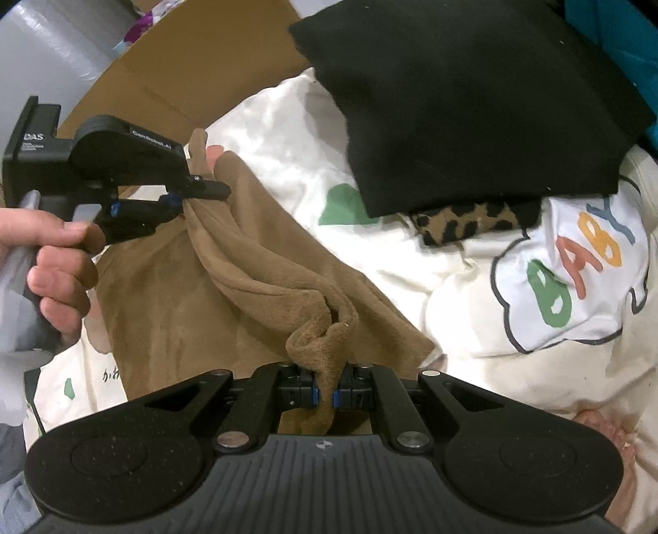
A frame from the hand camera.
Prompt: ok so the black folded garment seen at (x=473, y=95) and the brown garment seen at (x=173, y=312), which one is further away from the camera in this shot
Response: brown garment

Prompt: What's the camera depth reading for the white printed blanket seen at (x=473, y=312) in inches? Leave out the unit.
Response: 7.2

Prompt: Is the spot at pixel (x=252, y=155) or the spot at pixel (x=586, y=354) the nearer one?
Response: spot at pixel (x=586, y=354)

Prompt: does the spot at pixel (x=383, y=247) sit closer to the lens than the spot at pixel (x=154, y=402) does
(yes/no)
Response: no

